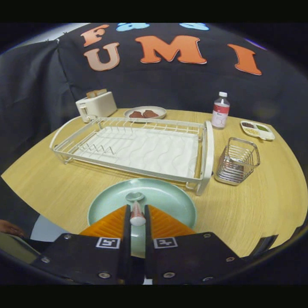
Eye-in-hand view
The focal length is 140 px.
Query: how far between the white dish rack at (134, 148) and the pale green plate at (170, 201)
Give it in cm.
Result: 24.2 centimeters.
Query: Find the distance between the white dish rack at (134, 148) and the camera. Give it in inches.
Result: 17.3 inches.
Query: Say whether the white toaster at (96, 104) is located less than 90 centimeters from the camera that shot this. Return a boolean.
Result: True
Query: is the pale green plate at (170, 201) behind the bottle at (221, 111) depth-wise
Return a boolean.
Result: False
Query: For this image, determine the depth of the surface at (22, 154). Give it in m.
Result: 0.670 meters.
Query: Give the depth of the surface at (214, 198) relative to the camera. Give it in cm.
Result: 27.4 centimeters.
